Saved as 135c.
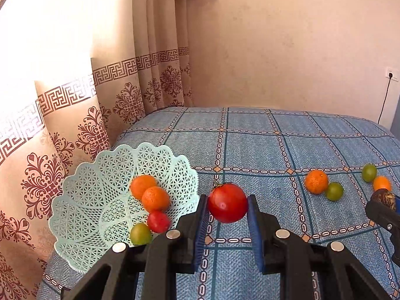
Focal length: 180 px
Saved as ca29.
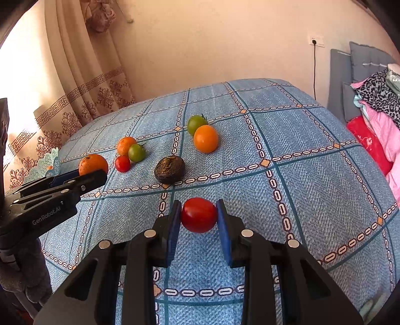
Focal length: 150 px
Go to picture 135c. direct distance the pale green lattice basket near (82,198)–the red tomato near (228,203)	24.4 centimeters
